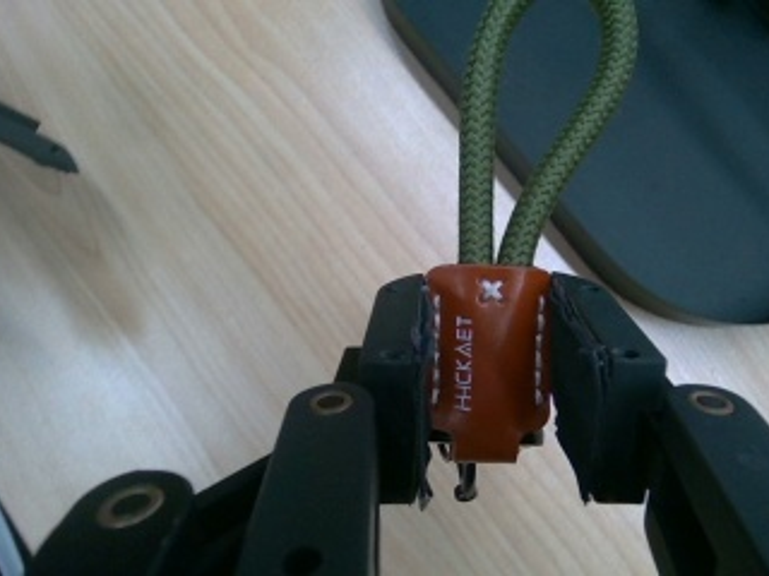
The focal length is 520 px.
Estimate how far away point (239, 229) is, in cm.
25.6
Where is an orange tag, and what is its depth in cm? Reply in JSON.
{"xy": [489, 385], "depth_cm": 8.7}
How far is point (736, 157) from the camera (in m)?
0.25
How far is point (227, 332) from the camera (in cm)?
24.9
